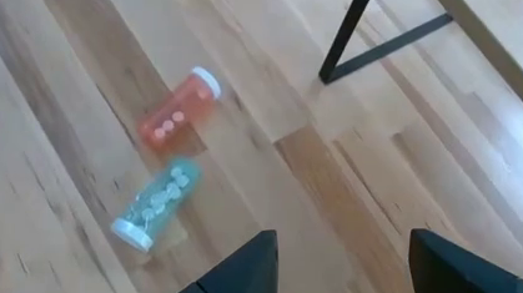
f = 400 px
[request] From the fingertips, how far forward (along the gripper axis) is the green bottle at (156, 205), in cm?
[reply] The approach depth from the fingertips to the green bottle at (156, 205) is about 14.0 centimetres.
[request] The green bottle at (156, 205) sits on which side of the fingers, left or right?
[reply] Compared with the jaws, the green bottle at (156, 205) is off to the left.
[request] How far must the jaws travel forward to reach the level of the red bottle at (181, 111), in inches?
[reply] Looking down the gripper's axis, the fingertips are behind the red bottle at (181, 111) by 8.0 inches.
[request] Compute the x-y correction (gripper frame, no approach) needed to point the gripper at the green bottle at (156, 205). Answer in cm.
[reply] To line the gripper up with the green bottle at (156, 205) in its own frame, it should move 11.1 centimetres to the left and 5.1 centimetres down.
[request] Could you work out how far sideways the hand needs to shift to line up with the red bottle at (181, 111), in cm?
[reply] The horizontal offset in the image from the tool tip to the red bottle at (181, 111) is 10.9 centimetres to the left.
